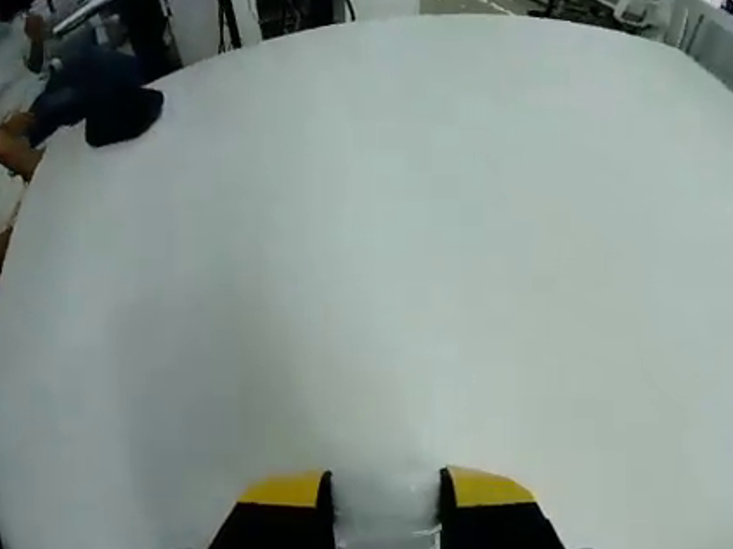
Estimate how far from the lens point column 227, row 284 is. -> The scene depth at point column 227, row 284 is 20.3 cm.
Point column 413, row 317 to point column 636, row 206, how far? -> The distance from point column 413, row 317 to point column 636, row 206 is 20.7 cm.
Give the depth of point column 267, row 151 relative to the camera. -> The camera sees point column 267, row 151 at a depth of 26.3 cm.
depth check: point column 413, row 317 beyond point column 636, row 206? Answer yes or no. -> No
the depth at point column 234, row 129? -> The range from the camera to point column 234, row 129 is 28.3 cm.
